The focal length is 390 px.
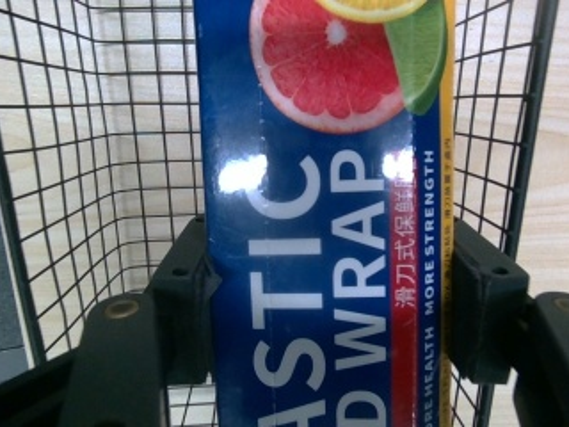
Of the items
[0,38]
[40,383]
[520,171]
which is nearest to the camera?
[40,383]

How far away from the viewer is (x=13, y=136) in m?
0.176

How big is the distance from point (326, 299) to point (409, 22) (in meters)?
0.053

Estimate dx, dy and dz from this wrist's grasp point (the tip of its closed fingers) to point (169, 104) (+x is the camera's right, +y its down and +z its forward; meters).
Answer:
(-0.062, -0.057, 0.061)

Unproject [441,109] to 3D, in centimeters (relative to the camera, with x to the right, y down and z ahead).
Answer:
(2.9, -1.9, 7.1)

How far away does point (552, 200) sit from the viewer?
0.645 ft

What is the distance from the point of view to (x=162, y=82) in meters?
0.172

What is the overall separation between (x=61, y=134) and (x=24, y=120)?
1.8 cm

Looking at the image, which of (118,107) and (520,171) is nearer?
(520,171)

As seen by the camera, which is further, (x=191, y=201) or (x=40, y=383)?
(x=191, y=201)

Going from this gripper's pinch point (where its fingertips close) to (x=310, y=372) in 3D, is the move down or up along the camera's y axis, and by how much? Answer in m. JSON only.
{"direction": "down", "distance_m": 0.024}

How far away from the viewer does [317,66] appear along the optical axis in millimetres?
69

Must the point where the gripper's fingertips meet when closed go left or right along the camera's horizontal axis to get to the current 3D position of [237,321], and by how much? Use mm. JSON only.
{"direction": "left", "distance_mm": 19}

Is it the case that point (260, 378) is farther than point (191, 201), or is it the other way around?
point (191, 201)

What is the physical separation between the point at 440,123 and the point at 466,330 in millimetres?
40

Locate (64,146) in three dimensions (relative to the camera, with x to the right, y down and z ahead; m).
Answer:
(-0.099, -0.030, 0.174)

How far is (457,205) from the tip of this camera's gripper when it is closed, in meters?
0.112

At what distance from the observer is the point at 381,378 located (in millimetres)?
76

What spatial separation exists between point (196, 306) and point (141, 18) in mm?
143

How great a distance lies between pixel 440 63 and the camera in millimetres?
70

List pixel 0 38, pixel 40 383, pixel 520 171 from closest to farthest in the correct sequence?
pixel 40 383
pixel 520 171
pixel 0 38

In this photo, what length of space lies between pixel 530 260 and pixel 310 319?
0.183 metres

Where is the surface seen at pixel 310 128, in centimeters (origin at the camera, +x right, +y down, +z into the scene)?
(0.5, -1.5, 7.1)

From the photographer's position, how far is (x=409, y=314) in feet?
0.244

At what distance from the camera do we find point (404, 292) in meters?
0.074

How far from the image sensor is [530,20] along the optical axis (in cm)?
17.3
